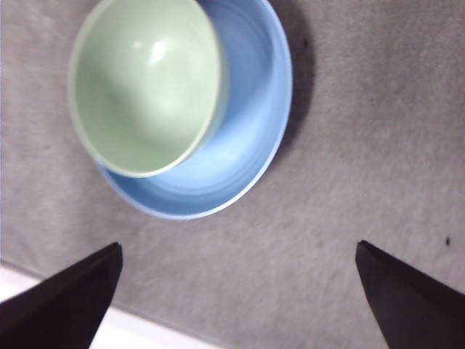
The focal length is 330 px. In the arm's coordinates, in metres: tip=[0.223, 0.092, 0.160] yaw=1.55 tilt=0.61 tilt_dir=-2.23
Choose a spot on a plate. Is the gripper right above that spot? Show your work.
Plate: at (254, 94)
Where the gripper would land: (328, 210)
Offset right in the image ~ -0.056 m
Offset up in the image ~ 0.089 m
Image right, in the arm's axes = (cos(yaw), sin(yaw)) = (cos(1.55), sin(1.55)) = (0.021, 1.000)
Image up, in the arm's axes = (-sin(yaw), cos(yaw)) = (-1.000, 0.021)
Move = offset right * image right + offset up * image up = -0.056 * (0.021, 1.000) + 0.089 * (-1.000, 0.021) = (-0.090, -0.054) m
Goal = tip + move = (0.223, 0.092) + (-0.090, -0.054) = (0.133, 0.038) m
Distance to move = sqrt((-0.090)**2 + (-0.054)**2) = 0.105 m
Lined up (within 0.02 m)? 0.105 >= 0.02, so no
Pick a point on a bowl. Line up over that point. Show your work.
Bowl: at (145, 83)
Where the gripper would land: (328, 210)
Offset right in the image ~ -0.163 m
Offset up in the image ~ 0.107 m
Image right, in the arm's axes = (cos(yaw), sin(yaw)) = (cos(1.55), sin(1.55)) = (0.021, 1.000)
Image up, in the arm's axes = (-sin(yaw), cos(yaw)) = (-1.000, 0.021)
Move = offset right * image right + offset up * image up = -0.163 * (0.021, 1.000) + 0.107 * (-1.000, 0.021) = (-0.110, -0.161) m
Goal = tip + move = (0.223, 0.092) + (-0.110, -0.161) = (0.113, -0.069) m
Distance to move = sqrt((-0.110)**2 + (-0.161)**2) = 0.195 m
Already lined up (within 0.02 m)? 0.195 >= 0.02, so no
